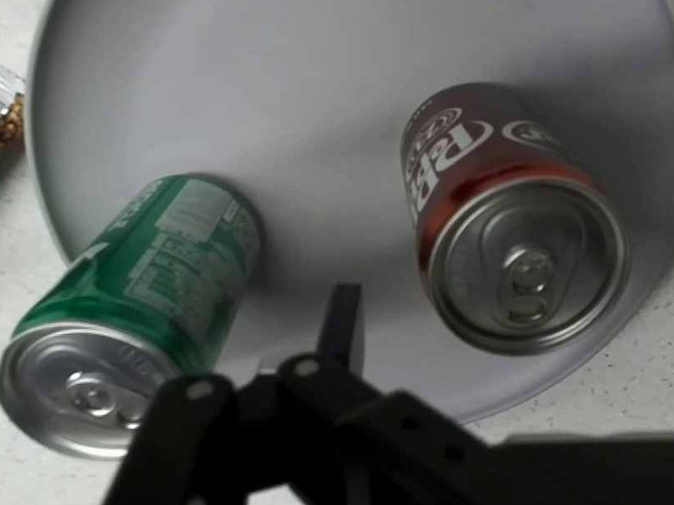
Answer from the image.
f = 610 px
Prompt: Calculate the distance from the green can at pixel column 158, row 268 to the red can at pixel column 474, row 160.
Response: about 10.4 centimetres

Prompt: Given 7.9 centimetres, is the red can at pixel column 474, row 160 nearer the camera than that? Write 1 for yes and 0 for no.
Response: 0

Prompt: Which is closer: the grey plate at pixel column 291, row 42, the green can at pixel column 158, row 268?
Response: the green can

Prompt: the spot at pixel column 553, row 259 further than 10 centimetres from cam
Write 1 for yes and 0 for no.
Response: 1

